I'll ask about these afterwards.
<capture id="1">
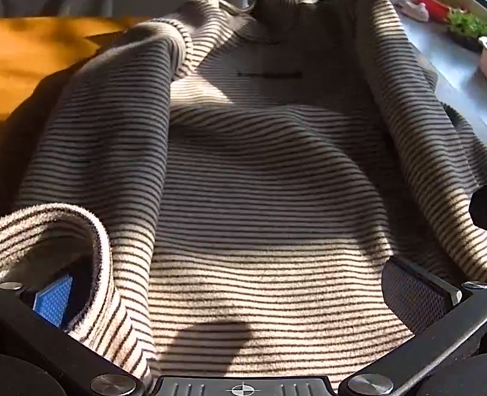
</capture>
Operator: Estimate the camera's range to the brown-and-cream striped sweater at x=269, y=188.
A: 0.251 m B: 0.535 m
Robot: A
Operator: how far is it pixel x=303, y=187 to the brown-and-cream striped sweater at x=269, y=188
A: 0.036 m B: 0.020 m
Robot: B
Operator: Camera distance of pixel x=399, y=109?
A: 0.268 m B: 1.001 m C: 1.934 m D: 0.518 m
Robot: A
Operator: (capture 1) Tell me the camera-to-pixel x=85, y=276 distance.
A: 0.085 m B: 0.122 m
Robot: B
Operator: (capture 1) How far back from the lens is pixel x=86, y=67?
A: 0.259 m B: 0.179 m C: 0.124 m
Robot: A
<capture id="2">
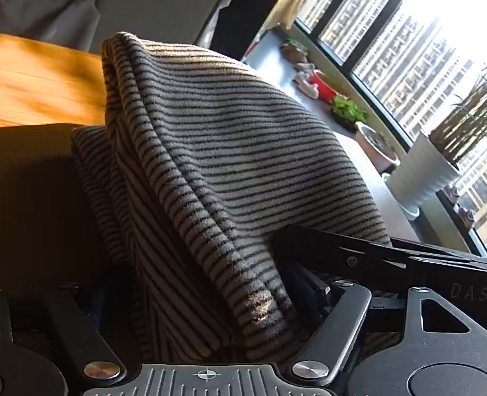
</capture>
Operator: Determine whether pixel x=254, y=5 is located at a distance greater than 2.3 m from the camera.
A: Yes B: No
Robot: B
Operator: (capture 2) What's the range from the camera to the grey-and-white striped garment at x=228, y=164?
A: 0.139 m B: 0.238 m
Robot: A
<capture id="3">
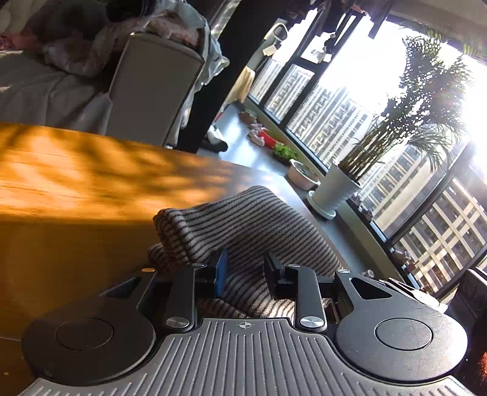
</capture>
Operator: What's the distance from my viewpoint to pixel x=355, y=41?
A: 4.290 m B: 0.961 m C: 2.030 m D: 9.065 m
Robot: C
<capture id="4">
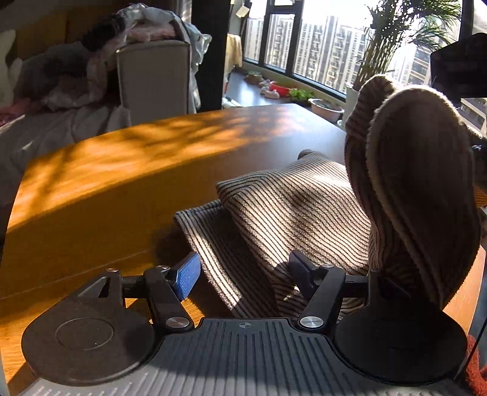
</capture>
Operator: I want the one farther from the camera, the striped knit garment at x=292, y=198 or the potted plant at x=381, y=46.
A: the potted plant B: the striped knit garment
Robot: A
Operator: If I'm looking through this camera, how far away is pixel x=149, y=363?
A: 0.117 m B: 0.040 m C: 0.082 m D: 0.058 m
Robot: B
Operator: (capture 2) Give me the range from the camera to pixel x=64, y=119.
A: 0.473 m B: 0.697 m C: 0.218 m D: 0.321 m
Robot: C
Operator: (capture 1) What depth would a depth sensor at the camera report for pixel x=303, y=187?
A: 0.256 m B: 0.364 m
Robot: A
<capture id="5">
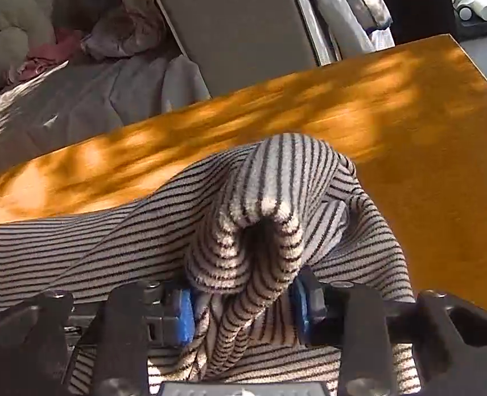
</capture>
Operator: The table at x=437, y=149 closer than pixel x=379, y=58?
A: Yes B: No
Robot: A
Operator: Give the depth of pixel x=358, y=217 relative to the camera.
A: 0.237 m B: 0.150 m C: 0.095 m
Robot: B
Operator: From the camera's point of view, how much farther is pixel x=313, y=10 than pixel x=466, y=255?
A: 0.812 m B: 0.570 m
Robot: B
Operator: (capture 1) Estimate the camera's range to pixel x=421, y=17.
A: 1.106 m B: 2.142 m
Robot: B
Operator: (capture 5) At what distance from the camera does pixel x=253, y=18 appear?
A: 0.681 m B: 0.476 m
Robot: A
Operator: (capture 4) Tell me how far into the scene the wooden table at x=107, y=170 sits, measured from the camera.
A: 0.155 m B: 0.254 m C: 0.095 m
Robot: B
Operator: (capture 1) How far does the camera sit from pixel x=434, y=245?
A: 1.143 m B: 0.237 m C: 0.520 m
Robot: B
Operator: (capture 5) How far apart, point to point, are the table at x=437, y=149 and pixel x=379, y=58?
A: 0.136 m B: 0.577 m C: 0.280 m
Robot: A
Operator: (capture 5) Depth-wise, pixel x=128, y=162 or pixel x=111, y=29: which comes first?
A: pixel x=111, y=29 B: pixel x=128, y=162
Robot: B
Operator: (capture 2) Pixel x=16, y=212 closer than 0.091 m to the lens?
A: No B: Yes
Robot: A
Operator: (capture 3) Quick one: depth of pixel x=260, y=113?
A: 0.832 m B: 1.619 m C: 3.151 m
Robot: C
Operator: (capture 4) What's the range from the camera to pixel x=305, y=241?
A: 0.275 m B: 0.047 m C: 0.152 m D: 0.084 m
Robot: C
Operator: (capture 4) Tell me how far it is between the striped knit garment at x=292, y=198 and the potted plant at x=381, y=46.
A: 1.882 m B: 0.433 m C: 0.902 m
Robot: A
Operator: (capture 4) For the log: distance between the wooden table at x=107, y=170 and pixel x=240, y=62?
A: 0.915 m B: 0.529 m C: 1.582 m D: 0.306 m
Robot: C
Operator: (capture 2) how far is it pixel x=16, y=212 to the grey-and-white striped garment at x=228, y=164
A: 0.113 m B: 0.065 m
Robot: A
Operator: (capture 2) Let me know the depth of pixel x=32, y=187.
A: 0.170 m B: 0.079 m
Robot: A
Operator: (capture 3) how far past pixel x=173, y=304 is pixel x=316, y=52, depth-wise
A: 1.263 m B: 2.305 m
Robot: B
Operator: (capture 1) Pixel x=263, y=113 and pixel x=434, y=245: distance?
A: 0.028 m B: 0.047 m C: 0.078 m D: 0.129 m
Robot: D
